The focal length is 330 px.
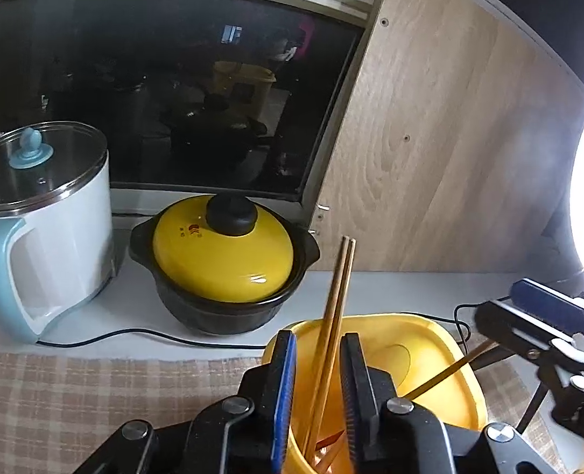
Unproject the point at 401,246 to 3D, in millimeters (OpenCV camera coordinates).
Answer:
(161, 13, 471)

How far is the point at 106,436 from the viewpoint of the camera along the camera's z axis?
0.211m

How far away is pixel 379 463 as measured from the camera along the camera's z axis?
0.195 feet

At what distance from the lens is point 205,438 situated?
2.49 inches

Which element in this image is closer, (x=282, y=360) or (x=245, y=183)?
(x=282, y=360)

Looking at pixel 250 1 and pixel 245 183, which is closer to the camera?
pixel 250 1

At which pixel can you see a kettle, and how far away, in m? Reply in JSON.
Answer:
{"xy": [46, 231], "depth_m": 0.217}

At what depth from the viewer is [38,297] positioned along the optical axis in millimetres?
235

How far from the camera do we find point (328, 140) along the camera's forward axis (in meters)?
0.381

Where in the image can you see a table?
(19, 403)

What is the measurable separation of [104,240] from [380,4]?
1.208ft

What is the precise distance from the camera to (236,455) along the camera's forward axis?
0.062m

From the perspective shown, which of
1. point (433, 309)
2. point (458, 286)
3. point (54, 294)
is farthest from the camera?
point (458, 286)

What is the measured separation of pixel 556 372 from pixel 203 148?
449 mm

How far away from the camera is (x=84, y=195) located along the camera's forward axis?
0.244 m

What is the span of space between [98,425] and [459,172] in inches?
20.28

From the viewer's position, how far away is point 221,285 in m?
0.277

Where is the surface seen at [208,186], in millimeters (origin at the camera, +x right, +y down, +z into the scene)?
(-125, -76, 479)

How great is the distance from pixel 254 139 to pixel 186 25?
186 millimetres

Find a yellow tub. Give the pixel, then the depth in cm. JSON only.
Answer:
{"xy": [423, 344], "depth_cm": 22.8}
